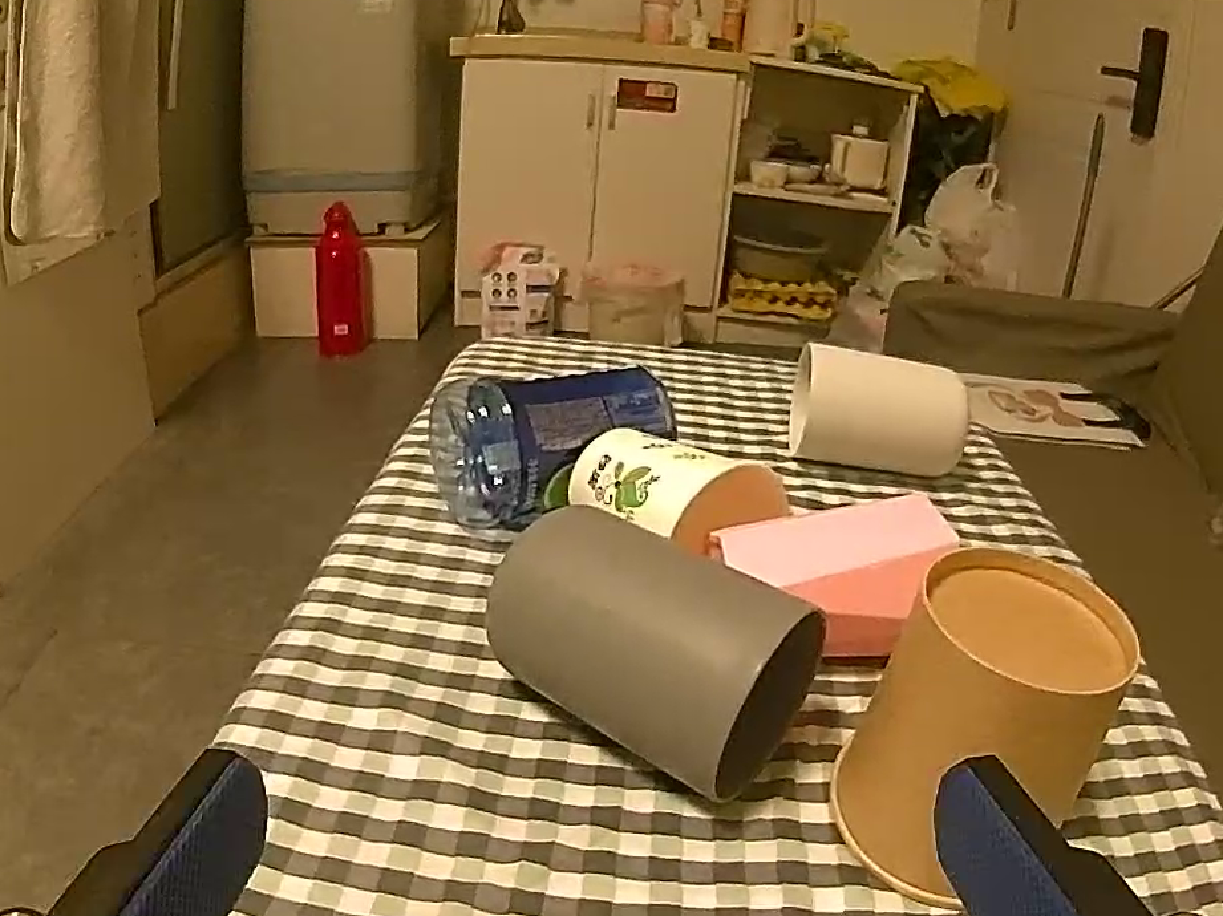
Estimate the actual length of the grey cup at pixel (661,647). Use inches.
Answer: 4.6 in
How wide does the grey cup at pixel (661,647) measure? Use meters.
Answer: 0.063 m
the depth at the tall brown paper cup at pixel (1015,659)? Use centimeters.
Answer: 20.4 cm
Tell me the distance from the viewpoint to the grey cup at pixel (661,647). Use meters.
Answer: 0.239 m
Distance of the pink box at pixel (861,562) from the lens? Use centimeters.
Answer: 29.6 cm
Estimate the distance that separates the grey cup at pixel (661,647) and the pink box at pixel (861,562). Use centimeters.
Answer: 10.1 cm
